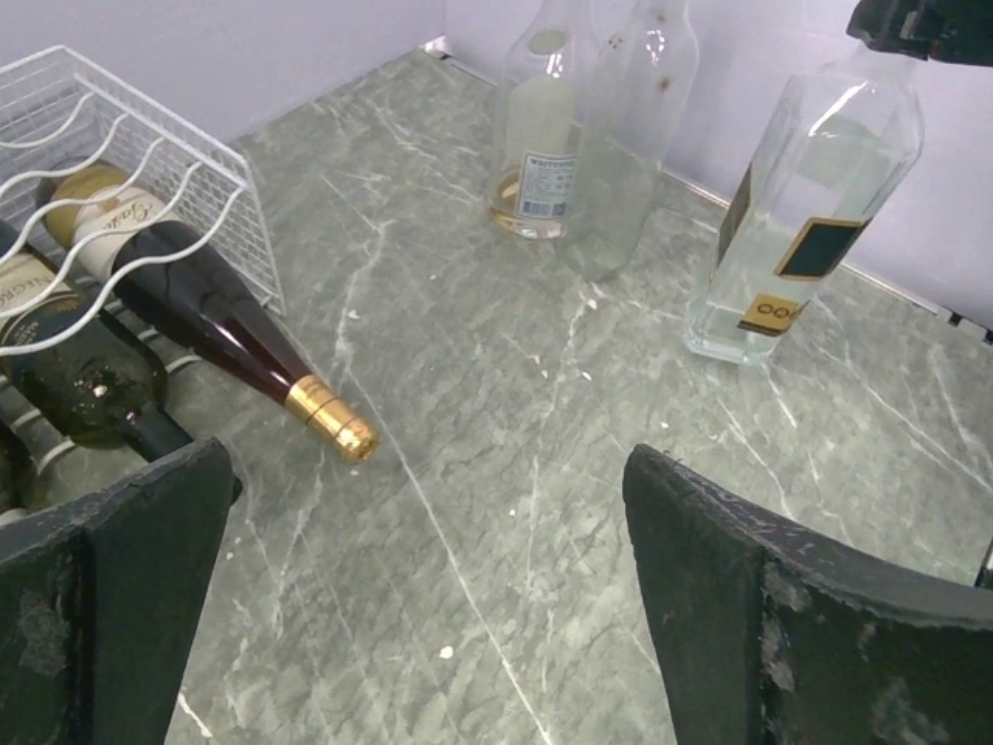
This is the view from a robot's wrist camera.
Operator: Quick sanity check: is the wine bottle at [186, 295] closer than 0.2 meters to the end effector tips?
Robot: no
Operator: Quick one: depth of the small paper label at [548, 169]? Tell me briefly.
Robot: In this image, the depth of the small paper label at [548, 169] is roughly 0.544 meters.
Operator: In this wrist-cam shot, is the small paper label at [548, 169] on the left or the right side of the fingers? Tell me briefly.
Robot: For alignment with the small paper label at [548, 169], the direction of travel is right.
